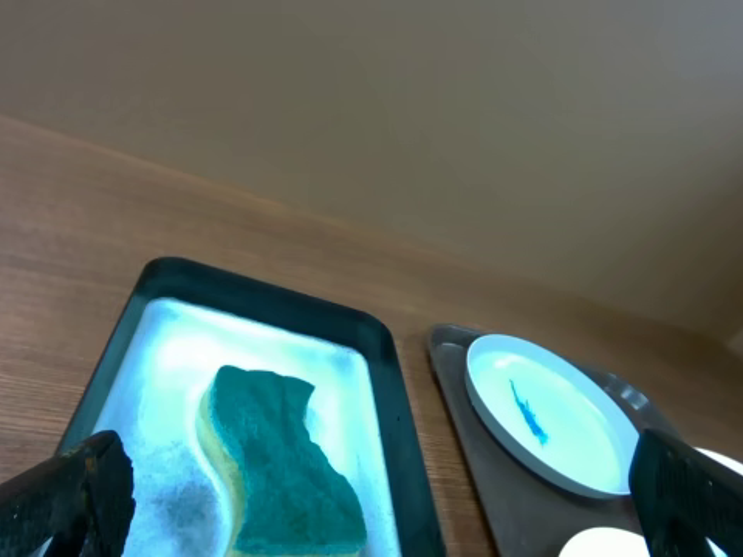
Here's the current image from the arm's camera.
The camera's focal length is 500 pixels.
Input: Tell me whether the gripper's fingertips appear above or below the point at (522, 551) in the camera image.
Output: above
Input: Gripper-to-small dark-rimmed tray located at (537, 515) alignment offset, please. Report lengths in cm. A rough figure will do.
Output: right by 11, then down by 24
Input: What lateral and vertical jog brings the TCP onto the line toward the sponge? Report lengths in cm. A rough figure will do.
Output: left by 4, then down by 14
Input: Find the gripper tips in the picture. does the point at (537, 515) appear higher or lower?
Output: lower
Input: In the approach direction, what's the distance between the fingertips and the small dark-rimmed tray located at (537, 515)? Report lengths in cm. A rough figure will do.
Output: 18
